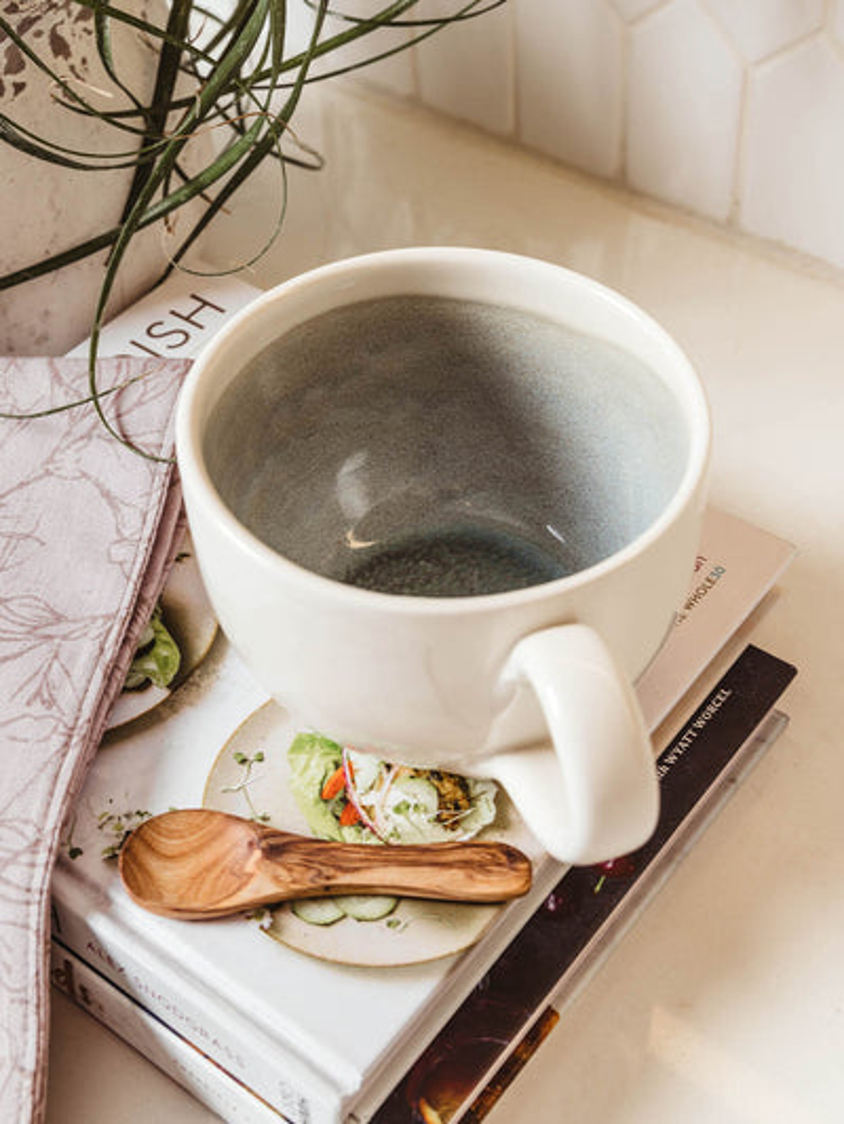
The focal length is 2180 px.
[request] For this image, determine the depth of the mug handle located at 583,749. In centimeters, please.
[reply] 41.6 cm.
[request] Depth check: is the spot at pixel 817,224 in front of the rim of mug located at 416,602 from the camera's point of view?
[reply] No.
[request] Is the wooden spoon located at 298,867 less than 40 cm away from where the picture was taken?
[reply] No.
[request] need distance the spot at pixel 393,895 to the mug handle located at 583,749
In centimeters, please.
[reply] 9.0 cm.
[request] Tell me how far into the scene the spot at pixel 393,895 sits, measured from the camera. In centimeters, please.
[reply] 48.8 cm.
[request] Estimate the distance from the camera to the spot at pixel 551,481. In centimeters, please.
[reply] 54.0 cm.
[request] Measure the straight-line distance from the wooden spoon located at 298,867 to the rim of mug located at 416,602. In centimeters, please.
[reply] 9.0 cm.
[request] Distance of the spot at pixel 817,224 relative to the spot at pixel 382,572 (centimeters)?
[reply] 22.5 cm.
